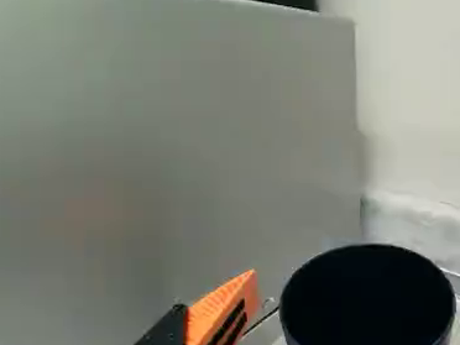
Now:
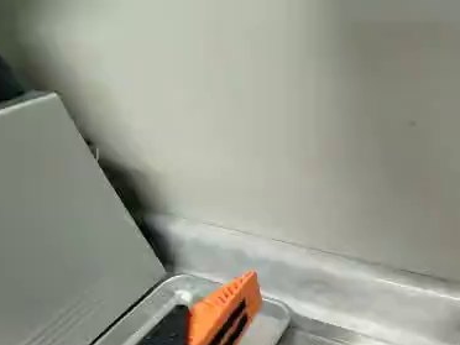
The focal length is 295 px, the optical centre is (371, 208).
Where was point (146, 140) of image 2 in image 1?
[386, 96]
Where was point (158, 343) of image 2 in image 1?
on the gripper
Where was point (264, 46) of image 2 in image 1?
out of view
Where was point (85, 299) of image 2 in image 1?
[310, 240]
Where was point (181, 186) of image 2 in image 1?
[401, 149]
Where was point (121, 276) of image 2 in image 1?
[336, 229]
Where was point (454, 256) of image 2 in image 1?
out of view
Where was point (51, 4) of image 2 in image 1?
out of view
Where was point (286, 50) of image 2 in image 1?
out of view
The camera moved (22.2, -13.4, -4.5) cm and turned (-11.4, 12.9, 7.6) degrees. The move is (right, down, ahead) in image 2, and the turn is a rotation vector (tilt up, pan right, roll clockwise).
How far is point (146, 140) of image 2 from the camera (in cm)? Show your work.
Same point in image 1: (386, 96)
Lens distortion: small
Corrected for the turn = (386, 96) rotated by (11.4, -12.9, -7.6) degrees = (296, 22)
Disparity in x = 296 - 146 = 150 px
Pixels from centre = 296 - 371 = -75 px
Depth = (focal length × move right - pixels from centre × move ahead) / disparity = (295 × 22.2 - (-75) × (-4.5)) / 150 = (6549 - 337.5) / 150 = 6211.5 / 150 = 41.4 cm
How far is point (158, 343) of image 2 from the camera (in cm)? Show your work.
Same point in image 1: it moves with the camera, so can't triangulate
Estimated depth ≈ 10.6 cm
